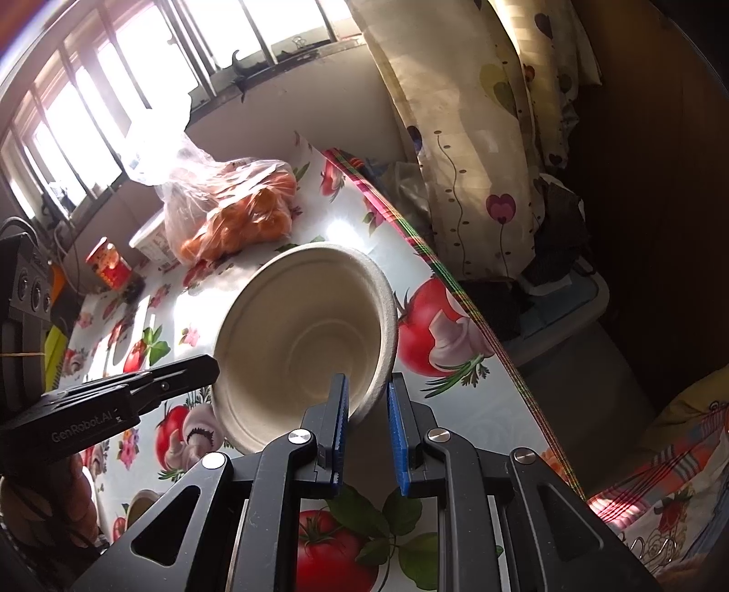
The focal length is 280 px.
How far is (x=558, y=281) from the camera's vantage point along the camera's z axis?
0.486 meters

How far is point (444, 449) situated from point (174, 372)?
139 mm

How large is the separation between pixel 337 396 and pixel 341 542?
97 mm

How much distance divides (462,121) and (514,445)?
0.347 m

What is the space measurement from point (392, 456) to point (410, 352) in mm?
67

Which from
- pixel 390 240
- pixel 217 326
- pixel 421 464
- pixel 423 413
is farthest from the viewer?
pixel 217 326

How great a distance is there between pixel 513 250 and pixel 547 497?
362 mm

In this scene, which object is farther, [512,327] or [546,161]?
[546,161]

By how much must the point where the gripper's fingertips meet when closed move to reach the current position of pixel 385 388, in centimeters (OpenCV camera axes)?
(0.8, -0.3, -1.4)

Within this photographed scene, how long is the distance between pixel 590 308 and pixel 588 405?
1.195ft

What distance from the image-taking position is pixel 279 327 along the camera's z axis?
194 millimetres

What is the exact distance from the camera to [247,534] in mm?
41

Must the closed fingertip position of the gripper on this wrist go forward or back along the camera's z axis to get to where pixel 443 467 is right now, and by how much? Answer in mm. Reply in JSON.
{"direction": "back", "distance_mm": 60}

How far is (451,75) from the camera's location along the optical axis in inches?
9.29

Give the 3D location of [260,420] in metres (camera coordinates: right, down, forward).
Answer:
(-0.063, 0.068, 0.154)

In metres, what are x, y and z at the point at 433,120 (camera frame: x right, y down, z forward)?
(0.090, -0.244, 0.296)

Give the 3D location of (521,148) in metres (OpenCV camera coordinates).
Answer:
(0.195, -0.200, 0.264)

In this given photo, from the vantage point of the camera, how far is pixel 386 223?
0.232 metres

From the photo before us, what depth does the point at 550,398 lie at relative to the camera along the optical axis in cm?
65.7

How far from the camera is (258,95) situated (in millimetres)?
416

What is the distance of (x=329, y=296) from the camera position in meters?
0.186

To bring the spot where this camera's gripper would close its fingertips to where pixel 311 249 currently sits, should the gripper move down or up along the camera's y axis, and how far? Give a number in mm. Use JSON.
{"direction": "up", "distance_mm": 74}

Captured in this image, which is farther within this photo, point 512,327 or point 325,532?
point 512,327

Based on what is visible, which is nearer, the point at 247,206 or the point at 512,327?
the point at 247,206

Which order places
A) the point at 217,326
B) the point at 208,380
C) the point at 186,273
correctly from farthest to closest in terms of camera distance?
the point at 186,273
the point at 217,326
the point at 208,380

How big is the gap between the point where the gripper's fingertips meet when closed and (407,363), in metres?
0.052

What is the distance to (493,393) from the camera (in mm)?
137
